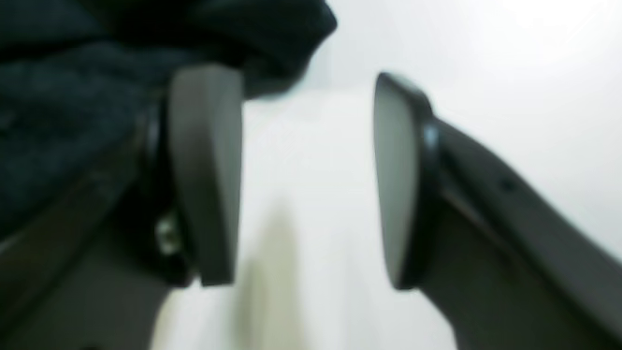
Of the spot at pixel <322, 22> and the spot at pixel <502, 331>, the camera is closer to the spot at pixel <502, 331>.
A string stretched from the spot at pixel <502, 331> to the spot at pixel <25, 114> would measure 0.14 metres.
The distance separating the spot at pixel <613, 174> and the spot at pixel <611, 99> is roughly 0.02 metres.
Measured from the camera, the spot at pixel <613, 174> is 0.16 metres away.
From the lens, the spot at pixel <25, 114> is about 0.15 metres away.
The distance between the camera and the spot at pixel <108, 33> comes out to 0.15 metres.
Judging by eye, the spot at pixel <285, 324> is 0.16 metres from the camera.
